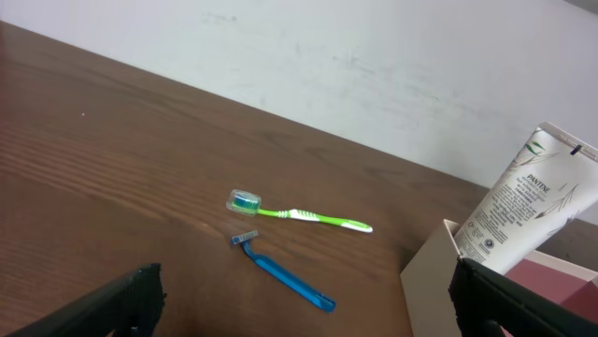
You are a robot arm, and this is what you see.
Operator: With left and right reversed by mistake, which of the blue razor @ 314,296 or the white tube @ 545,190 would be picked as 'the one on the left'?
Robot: the white tube
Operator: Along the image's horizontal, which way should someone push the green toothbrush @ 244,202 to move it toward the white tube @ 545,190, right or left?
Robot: right
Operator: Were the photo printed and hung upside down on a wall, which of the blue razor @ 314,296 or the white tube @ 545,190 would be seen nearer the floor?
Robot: the white tube
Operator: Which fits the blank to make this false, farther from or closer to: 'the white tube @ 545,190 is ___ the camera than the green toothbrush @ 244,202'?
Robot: farther from
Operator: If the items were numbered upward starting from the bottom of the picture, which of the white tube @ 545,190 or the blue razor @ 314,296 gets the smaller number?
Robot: the blue razor
